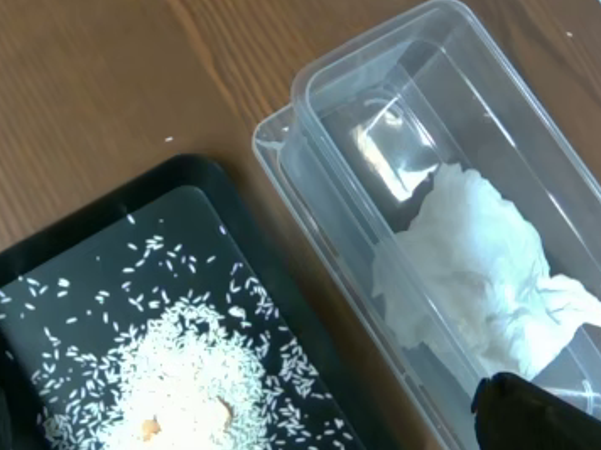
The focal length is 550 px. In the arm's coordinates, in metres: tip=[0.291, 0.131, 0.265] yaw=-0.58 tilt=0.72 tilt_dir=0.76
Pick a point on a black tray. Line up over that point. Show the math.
Black tray: pixel (179, 203)
Spot straight below the gripper: (155, 360)
Error right in the image: about 0.012 m
Error up in the image: about 0.106 m
Image right, in the arm's axes = (cos(yaw), sin(yaw)) = (cos(-0.58), sin(-0.58)) = (0.836, -0.548)
Image up, in the arm's axes = (-sin(yaw), cos(yaw)) = (0.548, 0.836)
Move = error right * image right + error up * image up = 0.012 * (0.836, -0.548) + 0.106 * (0.548, 0.836) = (0.068, 0.082) m
Target = tip + move = (0.291, 0.131) + (0.068, 0.082) = (0.359, 0.213) m
Distance to move = sqrt(0.068^2 + 0.082^2) = 0.107 m
Already lined up (within 0.02 m)? 0.107 >= 0.02, so no
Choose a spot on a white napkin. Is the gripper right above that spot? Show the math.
White napkin: pixel (514, 309)
Spot straight below the gripper: (155, 360)
Error right in the image: about 0.235 m
Error up in the image: about 0.034 m
Image right, in the arm's axes = (cos(yaw), sin(yaw)) = (cos(-0.58), sin(-0.58)) = (0.836, -0.548)
Image up, in the arm's axes = (-sin(yaw), cos(yaw)) = (0.548, 0.836)
Move = error right * image right + error up * image up = 0.235 * (0.836, -0.548) + 0.034 * (0.548, 0.836) = (0.215, -0.100) m
Target = tip + move = (0.291, 0.131) + (0.215, -0.100) = (0.506, 0.031) m
Distance to move = sqrt(0.215^2 + (-0.100)^2) = 0.237 m
Lined up (within 0.02 m)? 0.237 >= 0.02, so no
